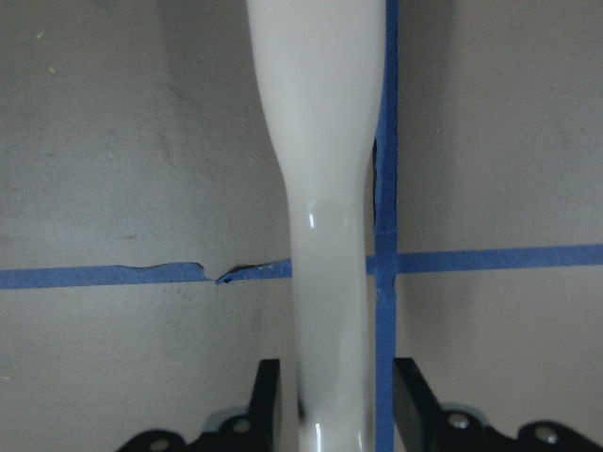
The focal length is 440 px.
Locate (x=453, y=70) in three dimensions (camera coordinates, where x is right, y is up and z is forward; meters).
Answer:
(0.059, 0.062, 0.171)

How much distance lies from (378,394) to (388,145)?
12.6 cm

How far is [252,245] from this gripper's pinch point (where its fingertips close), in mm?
72

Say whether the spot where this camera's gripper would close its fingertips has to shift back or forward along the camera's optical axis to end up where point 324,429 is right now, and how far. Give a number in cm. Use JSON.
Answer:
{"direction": "back", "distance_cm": 3.4}

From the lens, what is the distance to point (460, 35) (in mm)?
167

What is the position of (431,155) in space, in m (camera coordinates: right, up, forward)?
(0.054, 0.030, 0.182)

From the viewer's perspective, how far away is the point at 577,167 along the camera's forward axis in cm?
18.3

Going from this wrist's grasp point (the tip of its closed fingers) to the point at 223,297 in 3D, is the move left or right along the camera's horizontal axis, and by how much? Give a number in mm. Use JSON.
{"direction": "left", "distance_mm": 50}

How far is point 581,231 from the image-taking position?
0.192m

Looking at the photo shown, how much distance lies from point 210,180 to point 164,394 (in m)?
0.119

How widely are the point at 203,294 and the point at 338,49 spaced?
5.20 inches

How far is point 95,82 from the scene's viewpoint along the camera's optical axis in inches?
6.99

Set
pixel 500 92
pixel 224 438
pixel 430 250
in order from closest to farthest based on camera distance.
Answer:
1. pixel 224 438
2. pixel 500 92
3. pixel 430 250

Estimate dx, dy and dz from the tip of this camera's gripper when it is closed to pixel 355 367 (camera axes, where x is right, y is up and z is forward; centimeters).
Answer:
(0.3, 1.8, -3.5)

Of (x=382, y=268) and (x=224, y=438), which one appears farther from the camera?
(x=382, y=268)

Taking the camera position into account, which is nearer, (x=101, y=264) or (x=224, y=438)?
(x=224, y=438)

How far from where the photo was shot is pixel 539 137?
0.179 meters

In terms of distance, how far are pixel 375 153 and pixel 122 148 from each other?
0.107 m

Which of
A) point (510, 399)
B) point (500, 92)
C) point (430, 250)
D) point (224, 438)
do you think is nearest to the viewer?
point (224, 438)

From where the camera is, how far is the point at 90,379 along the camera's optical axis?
0.227 m

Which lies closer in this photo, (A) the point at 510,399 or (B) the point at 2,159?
(B) the point at 2,159

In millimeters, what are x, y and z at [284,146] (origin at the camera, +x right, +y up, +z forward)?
(-6, 24, 130)

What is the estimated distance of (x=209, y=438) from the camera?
0.372ft

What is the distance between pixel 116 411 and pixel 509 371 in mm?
205

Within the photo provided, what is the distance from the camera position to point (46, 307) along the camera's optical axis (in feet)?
0.701

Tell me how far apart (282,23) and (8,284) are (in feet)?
0.604

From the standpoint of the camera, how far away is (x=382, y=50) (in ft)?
0.426
